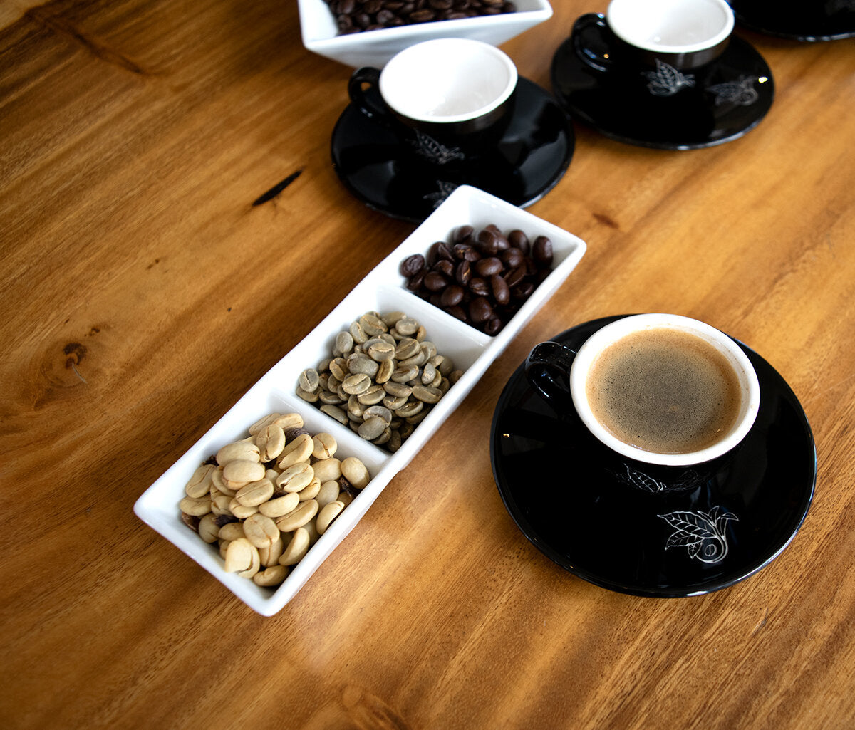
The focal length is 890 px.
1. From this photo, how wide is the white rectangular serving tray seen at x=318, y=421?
Roughly 6 centimeters.
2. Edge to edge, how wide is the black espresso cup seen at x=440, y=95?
Roughly 8 centimeters.
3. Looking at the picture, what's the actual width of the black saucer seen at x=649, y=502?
Roughly 12 centimeters.
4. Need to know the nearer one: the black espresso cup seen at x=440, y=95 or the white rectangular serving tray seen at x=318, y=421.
The white rectangular serving tray.
